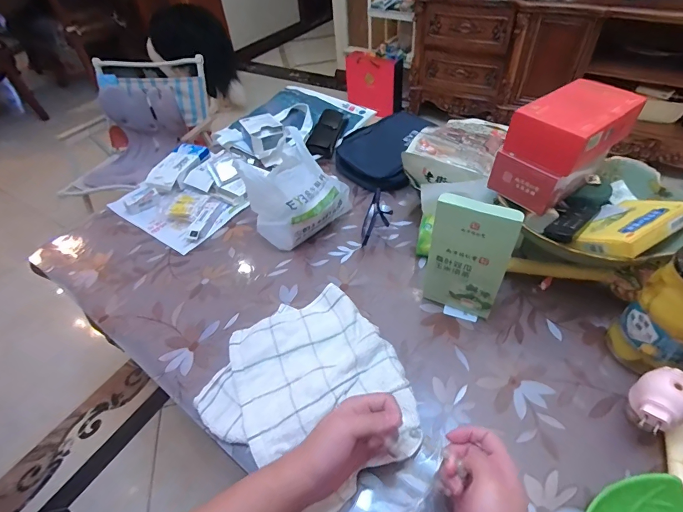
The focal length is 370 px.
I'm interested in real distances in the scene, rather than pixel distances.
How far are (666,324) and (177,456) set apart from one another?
1153 millimetres

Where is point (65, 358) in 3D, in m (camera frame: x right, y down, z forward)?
(-0.986, 0.364, 1.334)

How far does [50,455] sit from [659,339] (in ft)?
4.620

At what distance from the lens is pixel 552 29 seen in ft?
5.021

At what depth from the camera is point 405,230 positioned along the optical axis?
2.558ft

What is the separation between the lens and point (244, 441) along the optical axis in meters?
0.492

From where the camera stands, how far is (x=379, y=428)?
0.392 metres

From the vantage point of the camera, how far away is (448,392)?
1.750 ft

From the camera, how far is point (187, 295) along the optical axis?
693 millimetres

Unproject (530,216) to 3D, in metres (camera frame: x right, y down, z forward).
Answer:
(0.311, -0.066, 0.606)

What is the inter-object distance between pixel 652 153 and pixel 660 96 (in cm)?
24.7

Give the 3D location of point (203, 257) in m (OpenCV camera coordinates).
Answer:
(-0.283, 0.002, 0.760)

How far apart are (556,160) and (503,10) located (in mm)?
1451

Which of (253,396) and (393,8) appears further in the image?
(393,8)

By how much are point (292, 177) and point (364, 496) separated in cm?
54.6

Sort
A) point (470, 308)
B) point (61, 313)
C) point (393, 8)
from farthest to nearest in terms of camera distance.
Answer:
point (393, 8)
point (61, 313)
point (470, 308)

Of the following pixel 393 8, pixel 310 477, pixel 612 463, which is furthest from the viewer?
pixel 393 8

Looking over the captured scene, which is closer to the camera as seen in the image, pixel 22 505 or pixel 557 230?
pixel 557 230

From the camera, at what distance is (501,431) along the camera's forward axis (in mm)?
489

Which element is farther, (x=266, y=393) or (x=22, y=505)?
(x=22, y=505)

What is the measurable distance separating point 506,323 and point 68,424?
1229 millimetres

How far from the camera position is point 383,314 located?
24.94 inches

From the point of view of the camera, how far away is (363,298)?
0.658m
